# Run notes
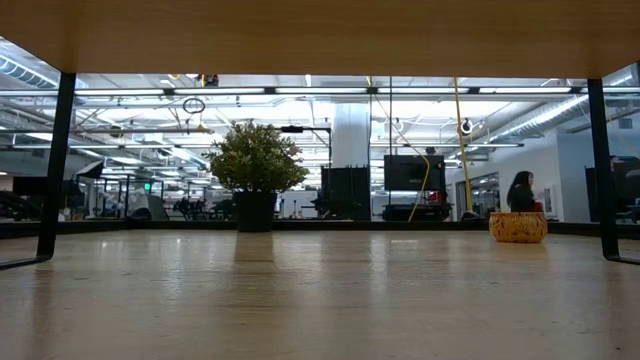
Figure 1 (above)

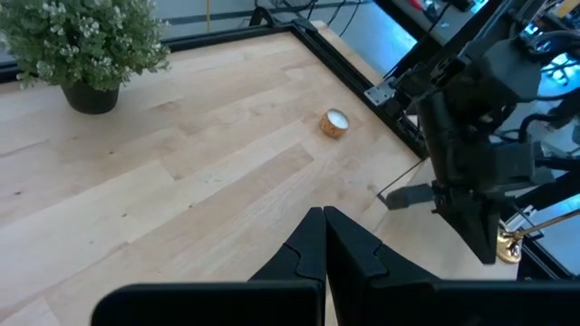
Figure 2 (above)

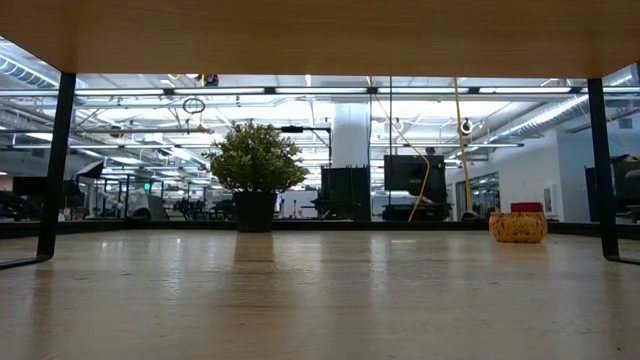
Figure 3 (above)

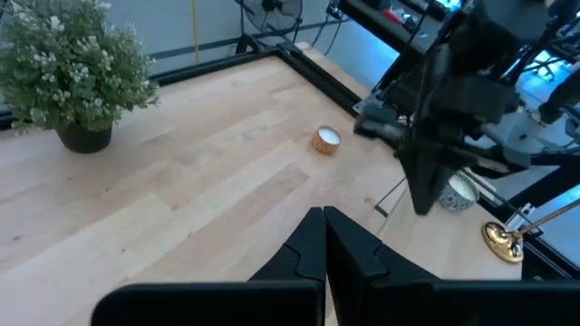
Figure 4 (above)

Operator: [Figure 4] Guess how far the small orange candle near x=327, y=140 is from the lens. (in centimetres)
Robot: 64.3 cm from the camera.
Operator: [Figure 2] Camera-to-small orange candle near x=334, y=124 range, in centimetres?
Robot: Roughly 63.1 cm from the viewpoint.
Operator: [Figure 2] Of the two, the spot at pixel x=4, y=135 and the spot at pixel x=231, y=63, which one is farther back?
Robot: The more distant is the spot at pixel x=231, y=63.
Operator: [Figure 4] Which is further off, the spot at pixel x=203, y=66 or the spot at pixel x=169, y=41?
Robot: Farther: the spot at pixel x=169, y=41
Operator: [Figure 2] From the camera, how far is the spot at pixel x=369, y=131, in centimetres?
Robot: Somewhere near 72.7 cm.
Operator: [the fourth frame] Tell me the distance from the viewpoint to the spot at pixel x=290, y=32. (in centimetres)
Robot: 299.0 cm from the camera.
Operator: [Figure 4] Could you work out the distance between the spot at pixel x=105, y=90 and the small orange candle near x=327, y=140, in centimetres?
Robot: Estimated: 42.1 cm.
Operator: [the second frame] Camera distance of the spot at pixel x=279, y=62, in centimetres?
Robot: Looks like 73.1 cm.
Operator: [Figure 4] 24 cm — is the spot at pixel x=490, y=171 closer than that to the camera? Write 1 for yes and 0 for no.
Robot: 0
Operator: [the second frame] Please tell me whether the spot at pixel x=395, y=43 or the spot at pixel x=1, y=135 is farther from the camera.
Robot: The more distant is the spot at pixel x=395, y=43.
